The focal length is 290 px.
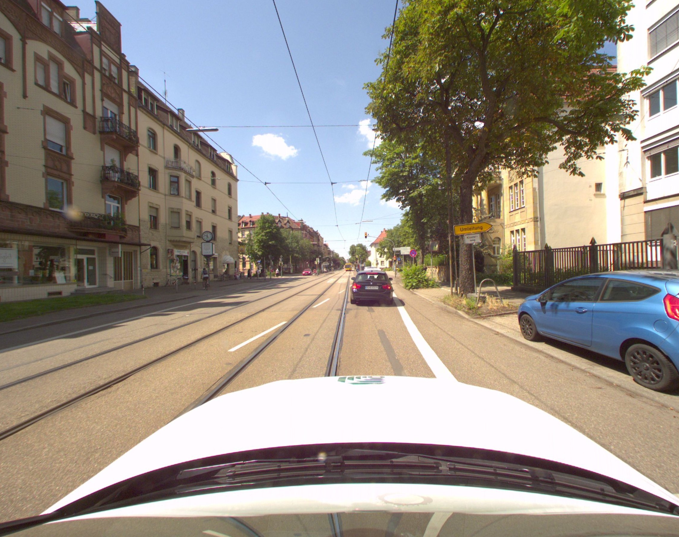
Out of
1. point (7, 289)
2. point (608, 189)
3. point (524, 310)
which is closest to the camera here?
point (524, 310)

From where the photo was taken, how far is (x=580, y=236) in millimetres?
21692

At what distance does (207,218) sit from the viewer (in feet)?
120

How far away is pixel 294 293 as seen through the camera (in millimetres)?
18664

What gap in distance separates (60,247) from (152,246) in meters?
7.50

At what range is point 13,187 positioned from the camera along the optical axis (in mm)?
16109

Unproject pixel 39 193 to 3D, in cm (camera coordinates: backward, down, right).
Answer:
(-1737, -414, -1674)

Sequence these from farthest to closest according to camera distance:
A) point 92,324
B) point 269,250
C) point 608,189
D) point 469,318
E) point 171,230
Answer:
point 269,250 → point 171,230 → point 608,189 → point 92,324 → point 469,318

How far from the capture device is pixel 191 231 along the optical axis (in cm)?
3090

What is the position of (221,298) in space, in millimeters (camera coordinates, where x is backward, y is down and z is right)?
(-17672, 1734, -6861)

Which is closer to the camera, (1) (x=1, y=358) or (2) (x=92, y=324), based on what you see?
(1) (x=1, y=358)

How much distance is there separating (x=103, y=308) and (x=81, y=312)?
4.17 feet

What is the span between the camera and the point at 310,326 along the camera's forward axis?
7721 mm

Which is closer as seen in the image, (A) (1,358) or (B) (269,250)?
(A) (1,358)

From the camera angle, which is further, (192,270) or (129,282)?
(192,270)

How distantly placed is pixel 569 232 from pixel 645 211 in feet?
29.7

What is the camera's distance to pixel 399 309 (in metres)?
10.6

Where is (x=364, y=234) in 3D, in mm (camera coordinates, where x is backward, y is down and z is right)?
(-41381, -4776, 3804)

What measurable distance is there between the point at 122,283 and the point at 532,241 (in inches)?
1273

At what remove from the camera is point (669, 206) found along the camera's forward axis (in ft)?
40.2

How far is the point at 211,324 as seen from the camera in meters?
8.61

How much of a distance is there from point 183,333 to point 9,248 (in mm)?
20721

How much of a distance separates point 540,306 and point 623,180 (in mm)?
15069
